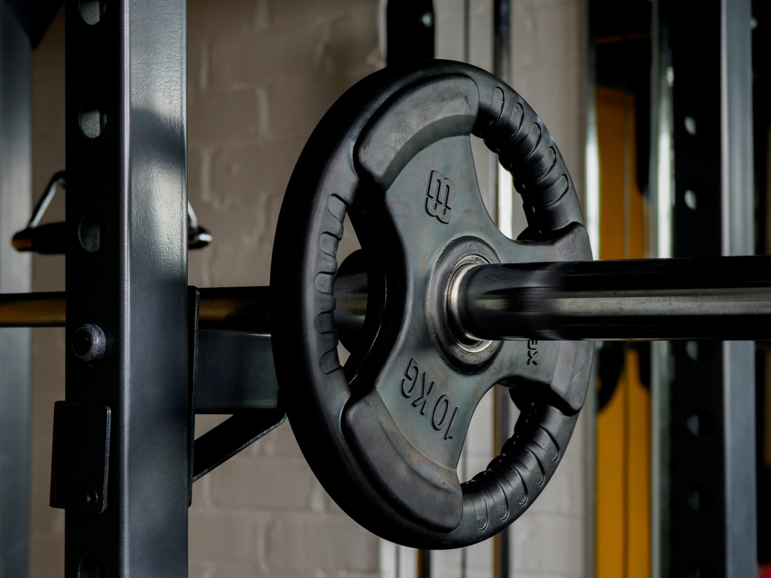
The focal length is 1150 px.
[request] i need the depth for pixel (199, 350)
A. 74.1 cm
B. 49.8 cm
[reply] A
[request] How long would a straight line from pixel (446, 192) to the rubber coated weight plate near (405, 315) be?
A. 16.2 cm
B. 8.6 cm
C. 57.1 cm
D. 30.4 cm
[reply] B
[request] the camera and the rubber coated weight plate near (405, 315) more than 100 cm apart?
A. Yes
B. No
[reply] B
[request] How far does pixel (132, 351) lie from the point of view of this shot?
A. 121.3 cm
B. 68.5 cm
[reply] B
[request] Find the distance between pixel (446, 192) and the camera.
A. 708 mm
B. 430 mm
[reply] A
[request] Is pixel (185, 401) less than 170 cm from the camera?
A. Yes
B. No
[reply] A
